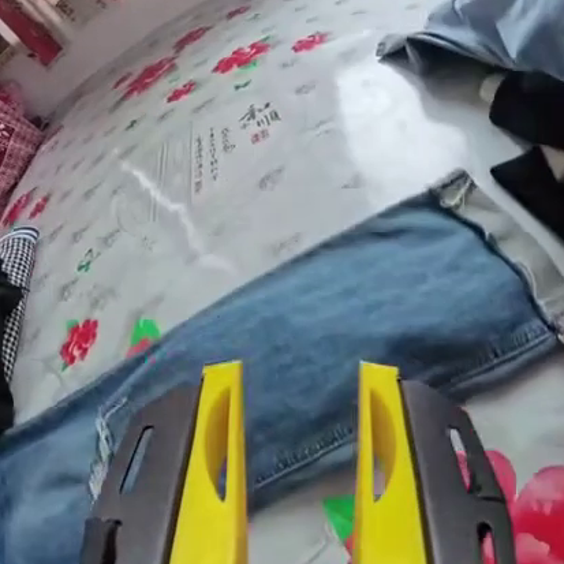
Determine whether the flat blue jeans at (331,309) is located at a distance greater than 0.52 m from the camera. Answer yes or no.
no
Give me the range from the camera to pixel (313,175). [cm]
45.2 cm
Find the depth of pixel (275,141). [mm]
529 mm
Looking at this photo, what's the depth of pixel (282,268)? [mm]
384 mm
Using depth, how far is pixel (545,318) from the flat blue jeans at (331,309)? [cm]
17.2 cm
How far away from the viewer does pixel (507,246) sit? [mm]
301 mm
